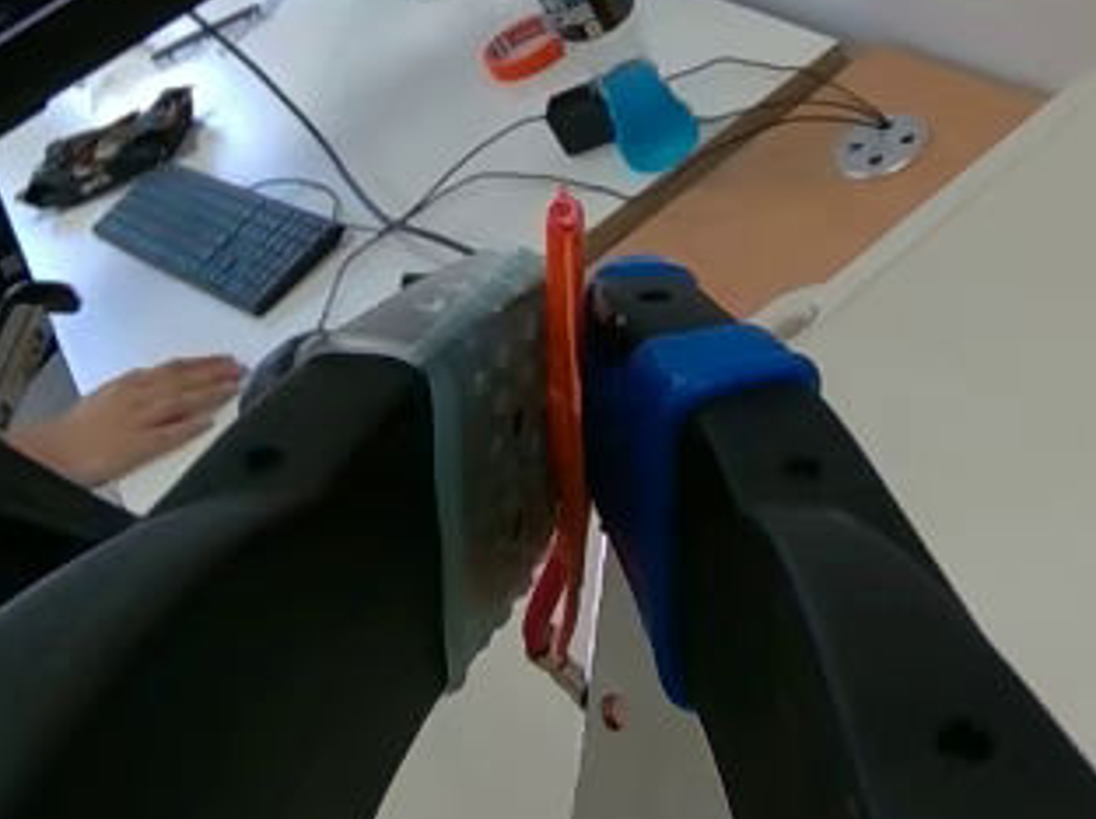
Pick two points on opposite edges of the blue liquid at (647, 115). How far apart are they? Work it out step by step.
Physical size: about 9.6 cm
Edge pixels: (622, 64), (674, 167)
Size in the image = sqrt((674 - 622)^2 + (167 - 64)^2) = 115 px
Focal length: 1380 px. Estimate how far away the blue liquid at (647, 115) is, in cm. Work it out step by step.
Depth = focal length * physical size / size in the image = 1380 * 9.6 / 115 = 115.2 cm
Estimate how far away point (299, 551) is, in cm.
8.5
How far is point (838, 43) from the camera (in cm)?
118.7
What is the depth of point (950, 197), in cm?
62.7
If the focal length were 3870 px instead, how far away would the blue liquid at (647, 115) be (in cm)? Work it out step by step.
Depth = focal length * physical size / size in the image = 3870 * 9.6 / 115 = 323.1 cm
